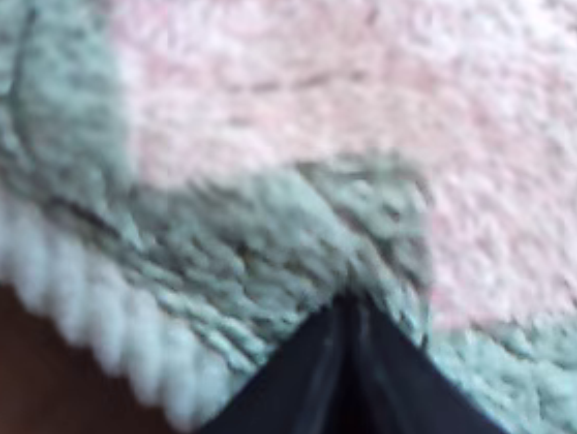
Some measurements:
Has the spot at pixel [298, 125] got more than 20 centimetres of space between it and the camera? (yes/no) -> No
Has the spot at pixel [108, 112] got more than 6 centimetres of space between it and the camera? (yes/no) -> Yes
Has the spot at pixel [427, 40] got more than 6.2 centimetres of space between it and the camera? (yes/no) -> Yes
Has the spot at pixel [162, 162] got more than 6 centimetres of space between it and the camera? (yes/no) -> Yes
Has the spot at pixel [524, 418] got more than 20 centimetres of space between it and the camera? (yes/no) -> No
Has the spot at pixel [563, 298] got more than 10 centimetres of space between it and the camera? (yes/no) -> Yes
